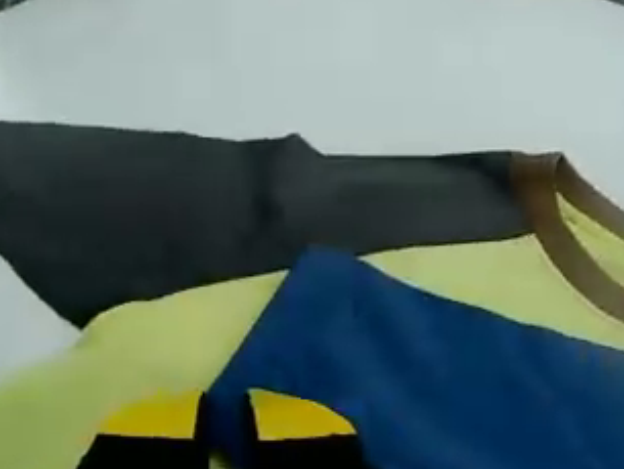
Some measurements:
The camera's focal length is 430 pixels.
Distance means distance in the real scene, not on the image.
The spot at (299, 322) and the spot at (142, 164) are 5.7 inches apart.
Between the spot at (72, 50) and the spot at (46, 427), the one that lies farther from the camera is the spot at (72, 50).
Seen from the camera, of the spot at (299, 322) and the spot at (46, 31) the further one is the spot at (46, 31).
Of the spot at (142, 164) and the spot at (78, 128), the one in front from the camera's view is the spot at (142, 164).
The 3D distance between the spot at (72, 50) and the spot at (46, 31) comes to 9.0 inches.
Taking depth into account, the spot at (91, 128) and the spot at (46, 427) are 8.9 inches apart.
